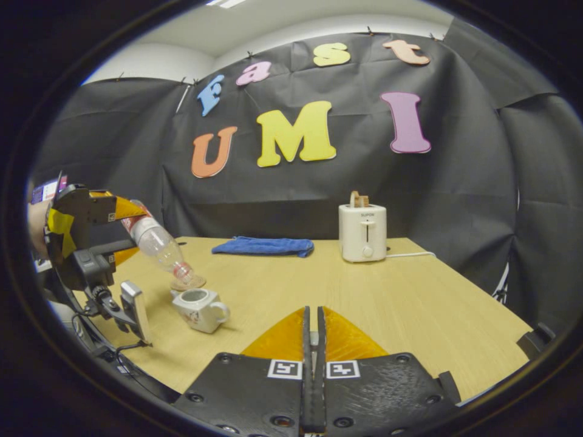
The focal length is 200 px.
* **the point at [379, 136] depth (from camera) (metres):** 0.594
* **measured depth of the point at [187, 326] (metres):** 0.229
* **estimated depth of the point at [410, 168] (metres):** 0.571
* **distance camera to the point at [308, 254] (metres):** 0.613
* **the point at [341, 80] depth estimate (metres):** 0.640
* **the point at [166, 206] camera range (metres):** 1.054
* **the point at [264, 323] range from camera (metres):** 0.256
